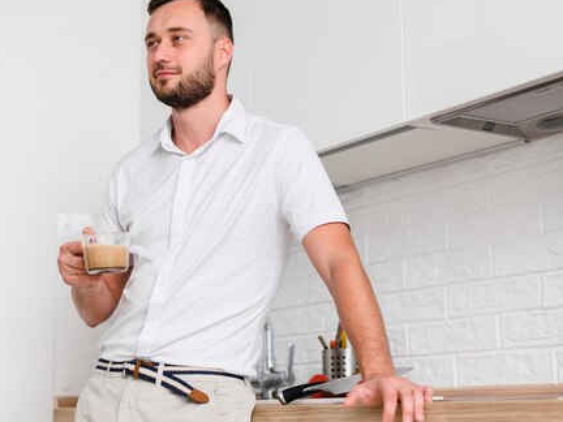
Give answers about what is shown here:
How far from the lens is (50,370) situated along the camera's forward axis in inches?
124

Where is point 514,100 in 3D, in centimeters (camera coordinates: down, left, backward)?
(-23, -48, -210)

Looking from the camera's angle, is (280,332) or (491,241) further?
(280,332)

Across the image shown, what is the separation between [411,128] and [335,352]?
2.42ft

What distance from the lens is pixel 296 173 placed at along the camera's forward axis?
2078 millimetres

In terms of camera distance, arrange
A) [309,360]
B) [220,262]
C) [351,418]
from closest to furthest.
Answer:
[351,418]
[220,262]
[309,360]

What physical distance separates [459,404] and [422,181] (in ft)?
4.32

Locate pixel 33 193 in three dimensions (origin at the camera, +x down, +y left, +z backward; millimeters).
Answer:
(-55, 778, -3210)

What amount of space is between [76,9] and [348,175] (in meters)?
1.20

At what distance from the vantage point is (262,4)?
2.81 m

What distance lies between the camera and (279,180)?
2105 mm

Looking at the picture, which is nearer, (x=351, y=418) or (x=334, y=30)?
(x=351, y=418)

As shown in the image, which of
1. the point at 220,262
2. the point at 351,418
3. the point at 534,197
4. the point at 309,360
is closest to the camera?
the point at 351,418

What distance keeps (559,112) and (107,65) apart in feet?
5.66

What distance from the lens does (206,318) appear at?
2.02 meters

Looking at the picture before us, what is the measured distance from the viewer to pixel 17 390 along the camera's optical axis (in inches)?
121

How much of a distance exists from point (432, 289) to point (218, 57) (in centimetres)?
85

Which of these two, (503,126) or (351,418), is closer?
(351,418)

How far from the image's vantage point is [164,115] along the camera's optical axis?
3280 millimetres

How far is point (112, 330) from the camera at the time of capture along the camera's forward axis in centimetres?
216

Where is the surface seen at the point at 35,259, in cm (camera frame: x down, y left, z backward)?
(15, 76, -317)

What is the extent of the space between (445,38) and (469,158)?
563 millimetres

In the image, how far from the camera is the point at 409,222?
279cm
